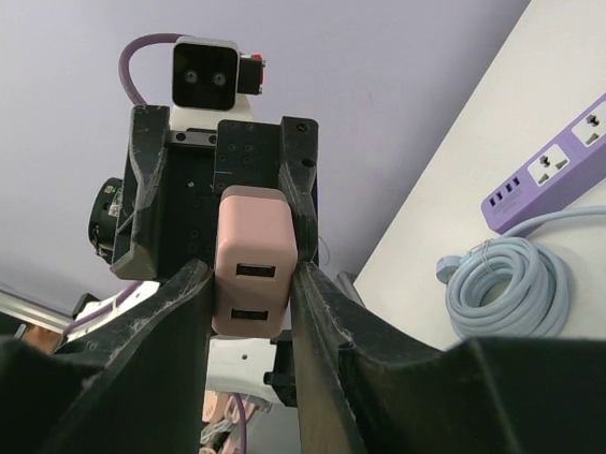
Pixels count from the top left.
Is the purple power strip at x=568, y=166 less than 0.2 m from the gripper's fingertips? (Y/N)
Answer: N.
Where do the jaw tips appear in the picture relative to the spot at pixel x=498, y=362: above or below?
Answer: Above.
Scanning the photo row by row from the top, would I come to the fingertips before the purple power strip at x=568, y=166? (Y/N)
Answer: N.
